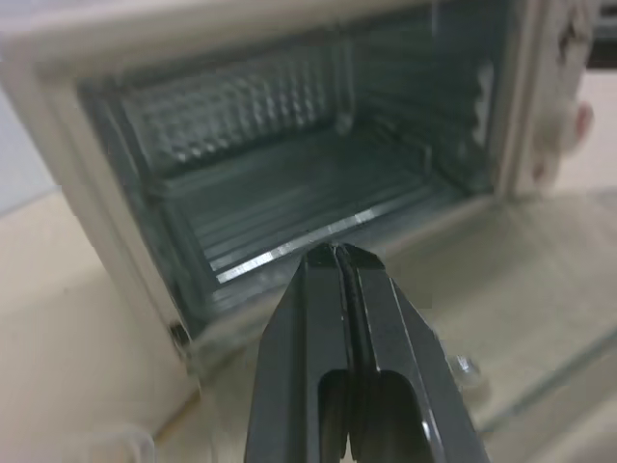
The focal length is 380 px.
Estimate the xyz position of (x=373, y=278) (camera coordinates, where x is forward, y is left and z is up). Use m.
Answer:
(0.076, -0.013, -0.009)

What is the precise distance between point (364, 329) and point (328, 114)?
0.366 metres

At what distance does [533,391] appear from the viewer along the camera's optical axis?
0.189 m

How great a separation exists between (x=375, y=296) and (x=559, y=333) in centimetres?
19.7

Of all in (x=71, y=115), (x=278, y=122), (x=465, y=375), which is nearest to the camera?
(x=71, y=115)

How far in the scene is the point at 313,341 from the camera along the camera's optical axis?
0.205ft

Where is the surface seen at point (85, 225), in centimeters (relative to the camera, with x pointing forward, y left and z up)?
(16.8, 9.9, 0.3)

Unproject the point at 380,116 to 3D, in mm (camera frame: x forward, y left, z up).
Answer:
(382, -72, 118)

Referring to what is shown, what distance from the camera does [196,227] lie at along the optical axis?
0.323 metres

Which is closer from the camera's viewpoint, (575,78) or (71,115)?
(71,115)

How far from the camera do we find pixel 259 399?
57mm

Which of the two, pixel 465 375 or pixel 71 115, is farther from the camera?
pixel 465 375

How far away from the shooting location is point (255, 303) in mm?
225

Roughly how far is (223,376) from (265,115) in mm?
257

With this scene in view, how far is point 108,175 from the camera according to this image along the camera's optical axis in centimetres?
15.7

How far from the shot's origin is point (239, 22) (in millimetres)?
150

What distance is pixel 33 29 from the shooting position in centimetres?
12.1

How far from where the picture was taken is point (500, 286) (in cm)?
24.7

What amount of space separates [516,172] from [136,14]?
262 millimetres

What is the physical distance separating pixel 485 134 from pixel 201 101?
0.793 ft

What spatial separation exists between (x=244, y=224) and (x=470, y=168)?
0.612ft

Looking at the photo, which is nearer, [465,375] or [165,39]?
[165,39]

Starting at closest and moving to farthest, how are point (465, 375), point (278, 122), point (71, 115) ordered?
point (71, 115) → point (465, 375) → point (278, 122)
